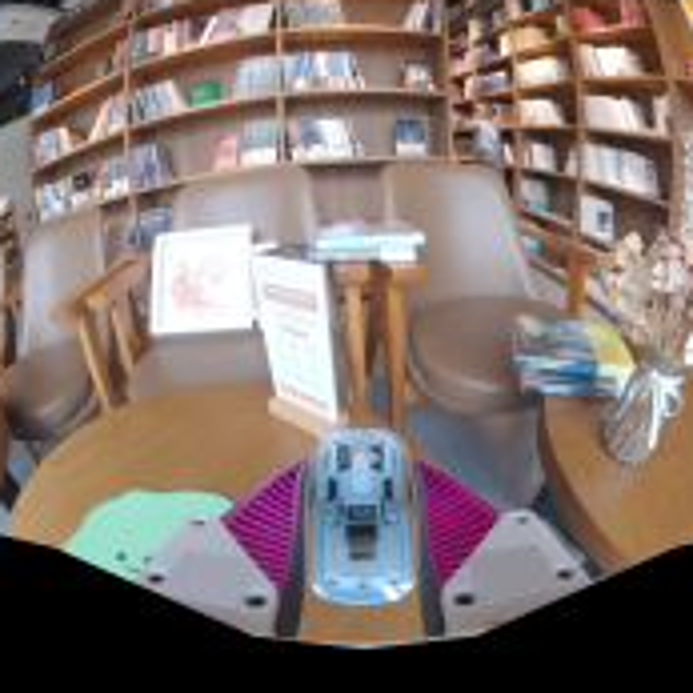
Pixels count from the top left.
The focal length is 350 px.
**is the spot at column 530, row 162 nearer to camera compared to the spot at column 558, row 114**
No.

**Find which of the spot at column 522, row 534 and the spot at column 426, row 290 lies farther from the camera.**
The spot at column 426, row 290.

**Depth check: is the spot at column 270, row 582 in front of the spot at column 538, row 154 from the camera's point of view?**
Yes.

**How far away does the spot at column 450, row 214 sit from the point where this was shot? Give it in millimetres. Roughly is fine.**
977 mm.

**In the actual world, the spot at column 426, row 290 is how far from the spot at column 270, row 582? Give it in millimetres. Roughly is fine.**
989 mm.

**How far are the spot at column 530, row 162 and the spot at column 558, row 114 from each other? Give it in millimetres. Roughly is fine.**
551 mm.

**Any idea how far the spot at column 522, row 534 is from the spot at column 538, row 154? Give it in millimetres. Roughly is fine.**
2977 mm.

